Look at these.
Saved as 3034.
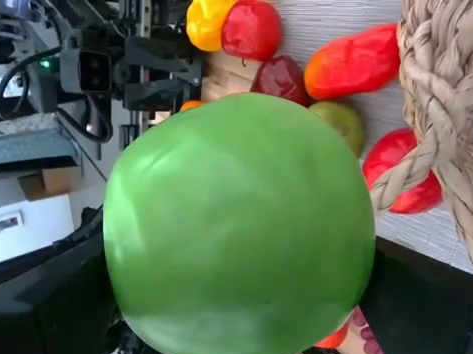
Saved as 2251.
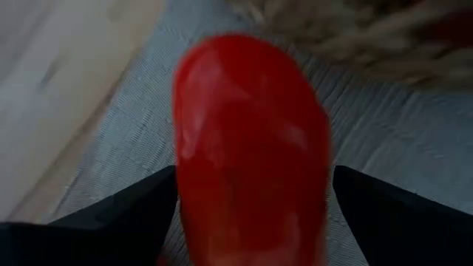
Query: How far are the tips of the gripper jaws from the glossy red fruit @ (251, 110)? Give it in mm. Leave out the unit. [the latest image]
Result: 33
